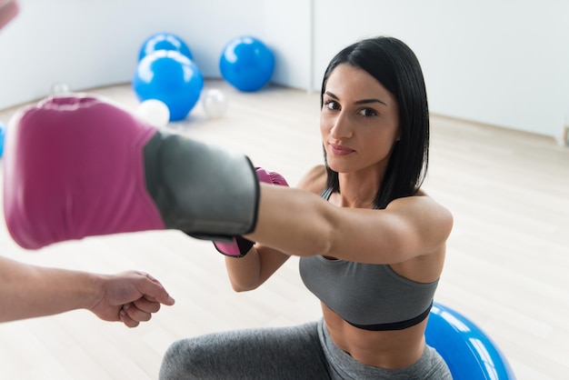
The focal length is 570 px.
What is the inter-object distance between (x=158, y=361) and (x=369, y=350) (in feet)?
3.30

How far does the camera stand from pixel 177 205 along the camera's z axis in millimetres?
585

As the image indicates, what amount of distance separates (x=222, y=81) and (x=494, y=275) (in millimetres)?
3936

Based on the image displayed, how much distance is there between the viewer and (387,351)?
4.11 feet

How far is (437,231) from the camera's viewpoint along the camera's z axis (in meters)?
1.02

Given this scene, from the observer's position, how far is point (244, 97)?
5.16 m

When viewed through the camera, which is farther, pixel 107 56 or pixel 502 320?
pixel 107 56

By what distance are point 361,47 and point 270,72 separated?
4.27 m

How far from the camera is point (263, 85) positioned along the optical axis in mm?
5449

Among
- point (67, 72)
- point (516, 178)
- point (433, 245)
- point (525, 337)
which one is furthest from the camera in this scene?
point (67, 72)

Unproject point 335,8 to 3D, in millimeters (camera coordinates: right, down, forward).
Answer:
(434, -1533, 4809)

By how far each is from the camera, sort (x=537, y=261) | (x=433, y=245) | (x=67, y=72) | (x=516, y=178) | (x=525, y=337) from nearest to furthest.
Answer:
(x=433, y=245) → (x=525, y=337) → (x=537, y=261) → (x=516, y=178) → (x=67, y=72)

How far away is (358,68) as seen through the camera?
1112mm

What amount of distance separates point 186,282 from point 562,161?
2.52m

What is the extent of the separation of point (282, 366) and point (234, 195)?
33.7 inches

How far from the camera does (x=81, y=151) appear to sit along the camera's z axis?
573 mm

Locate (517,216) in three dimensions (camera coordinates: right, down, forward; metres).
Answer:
(1.19, 0.14, 2.90)

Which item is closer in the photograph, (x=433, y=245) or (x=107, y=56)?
(x=433, y=245)

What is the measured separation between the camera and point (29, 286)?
3.75 feet

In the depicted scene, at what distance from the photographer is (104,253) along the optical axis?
2713 millimetres

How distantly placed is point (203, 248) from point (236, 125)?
6.00ft

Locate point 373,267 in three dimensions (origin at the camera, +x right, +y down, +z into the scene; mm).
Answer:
(182, 159, 1167)

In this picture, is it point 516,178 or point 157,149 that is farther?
point 516,178
